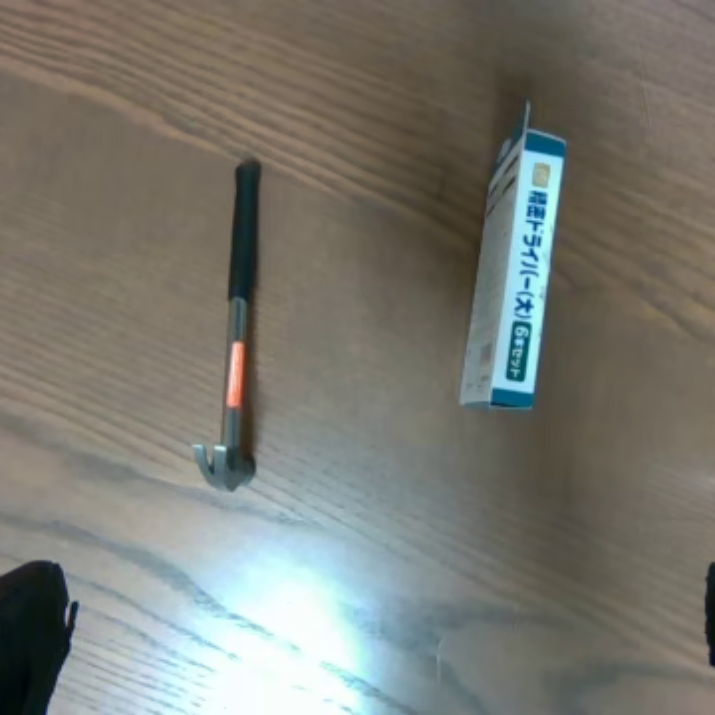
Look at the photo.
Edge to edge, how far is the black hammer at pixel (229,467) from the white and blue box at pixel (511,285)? 0.111 m
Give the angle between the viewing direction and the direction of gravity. 5 deg
